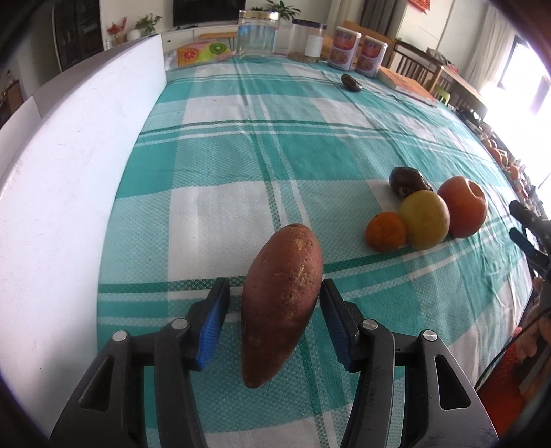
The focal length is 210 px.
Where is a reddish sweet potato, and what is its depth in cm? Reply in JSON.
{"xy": [282, 285], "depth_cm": 9.4}
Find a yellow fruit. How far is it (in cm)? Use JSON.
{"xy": [423, 212], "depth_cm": 13.1}
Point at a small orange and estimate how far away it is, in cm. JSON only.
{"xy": [385, 231], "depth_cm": 13.6}
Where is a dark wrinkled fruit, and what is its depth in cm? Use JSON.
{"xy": [406, 181], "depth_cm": 16.0}
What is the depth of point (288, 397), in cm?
9.5
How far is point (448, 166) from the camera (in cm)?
25.5
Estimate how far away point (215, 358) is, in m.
0.104
